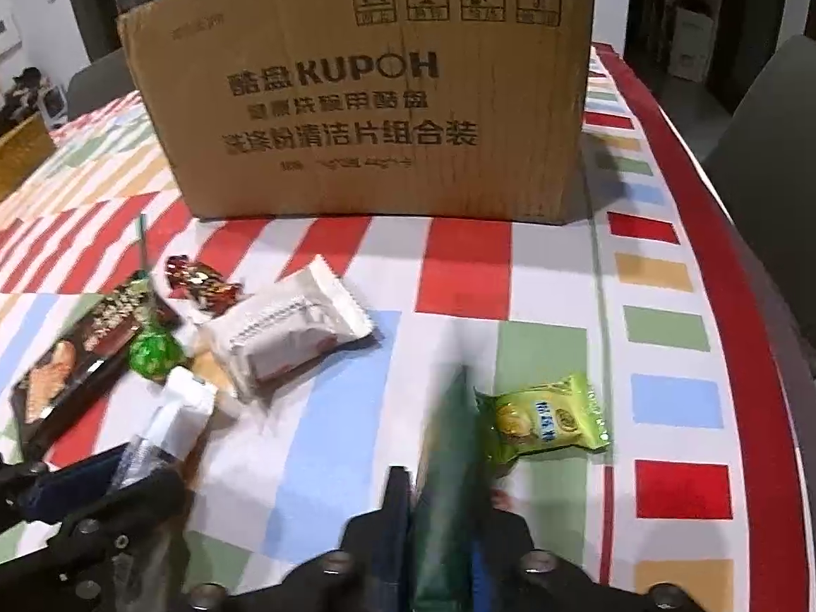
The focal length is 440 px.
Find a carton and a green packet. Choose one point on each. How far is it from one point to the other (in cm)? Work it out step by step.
Carton: pixel (399, 70), depth ≈ 15.5 cm
Green packet: pixel (555, 415), depth ≈ 14.4 cm
Gap in the image plane ≈ 15.2 cm
Depth gap = 15.5 − 14.4 = 1.1 cm
Distance = √(gap in the image plane² + depth gap²) = √(15.2² + 1.1²) = 15.2 cm
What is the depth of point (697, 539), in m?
0.123
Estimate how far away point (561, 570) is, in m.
0.077
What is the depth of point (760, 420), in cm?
14.5
